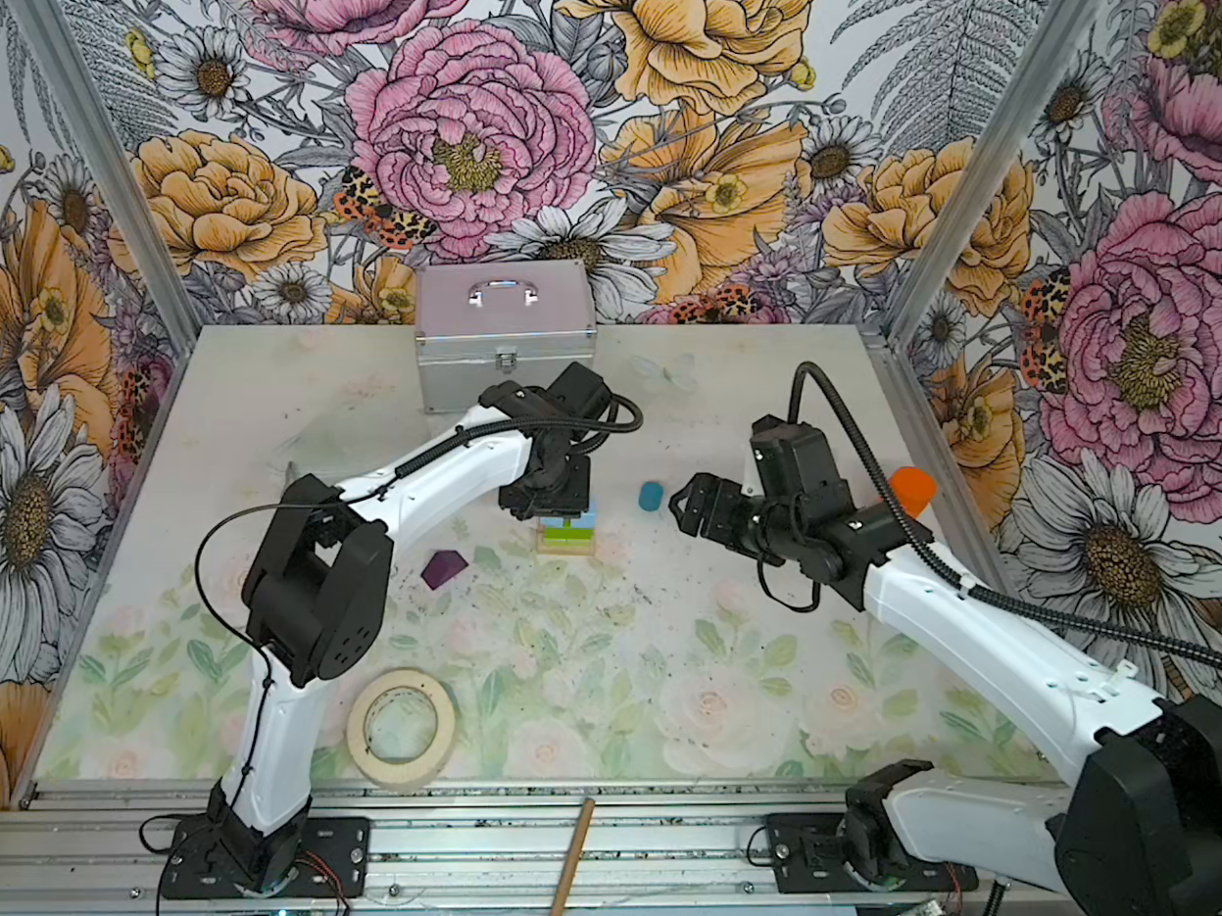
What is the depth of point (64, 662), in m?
0.923
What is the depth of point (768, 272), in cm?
119.5
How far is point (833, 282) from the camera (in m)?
1.214
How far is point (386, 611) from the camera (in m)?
0.556
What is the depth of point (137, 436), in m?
1.104
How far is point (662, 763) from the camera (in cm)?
81.7
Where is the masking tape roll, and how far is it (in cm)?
(382, 771), 77.7 cm
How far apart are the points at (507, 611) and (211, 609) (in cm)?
47.5
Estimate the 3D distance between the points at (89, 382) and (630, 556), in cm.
74.4
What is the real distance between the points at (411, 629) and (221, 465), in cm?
37.2
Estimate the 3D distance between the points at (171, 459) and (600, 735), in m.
0.694
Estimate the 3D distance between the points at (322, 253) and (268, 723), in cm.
74.6
